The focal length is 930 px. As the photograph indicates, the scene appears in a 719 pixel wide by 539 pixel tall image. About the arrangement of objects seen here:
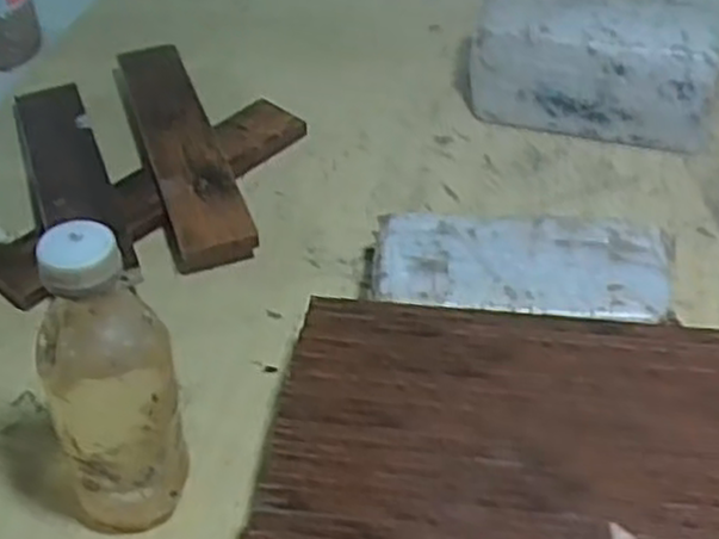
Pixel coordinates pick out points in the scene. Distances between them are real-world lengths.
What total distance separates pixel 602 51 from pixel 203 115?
0.35 m

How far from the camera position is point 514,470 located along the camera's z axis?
541 mm

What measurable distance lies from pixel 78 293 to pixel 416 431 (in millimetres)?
217

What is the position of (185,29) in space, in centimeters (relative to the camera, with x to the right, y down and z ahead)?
(-19.3, -26.6, 102.8)

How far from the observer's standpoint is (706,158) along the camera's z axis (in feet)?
2.81

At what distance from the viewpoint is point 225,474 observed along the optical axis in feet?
1.96

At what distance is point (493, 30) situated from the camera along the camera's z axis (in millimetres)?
831

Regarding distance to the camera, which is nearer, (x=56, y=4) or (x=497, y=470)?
(x=497, y=470)

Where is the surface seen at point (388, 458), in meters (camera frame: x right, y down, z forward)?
(0.017, 0.110, 0.543)

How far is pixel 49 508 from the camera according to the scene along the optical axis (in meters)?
0.59

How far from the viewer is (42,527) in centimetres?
57.5

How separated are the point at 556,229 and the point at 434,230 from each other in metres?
0.09

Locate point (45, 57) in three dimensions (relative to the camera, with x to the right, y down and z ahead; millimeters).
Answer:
(-341, -231, 1002)

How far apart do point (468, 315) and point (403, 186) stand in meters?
0.22

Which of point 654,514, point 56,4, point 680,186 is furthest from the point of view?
point 56,4

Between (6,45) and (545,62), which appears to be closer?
(545,62)

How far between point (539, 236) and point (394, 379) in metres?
0.17

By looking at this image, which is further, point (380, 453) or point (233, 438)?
point (233, 438)

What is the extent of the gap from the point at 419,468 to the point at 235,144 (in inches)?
15.58

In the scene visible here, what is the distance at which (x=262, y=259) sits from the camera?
747 millimetres

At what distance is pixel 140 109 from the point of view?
852 millimetres

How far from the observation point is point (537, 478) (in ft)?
1.76

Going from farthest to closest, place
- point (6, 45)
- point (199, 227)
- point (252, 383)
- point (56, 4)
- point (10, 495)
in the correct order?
1. point (56, 4)
2. point (6, 45)
3. point (199, 227)
4. point (252, 383)
5. point (10, 495)
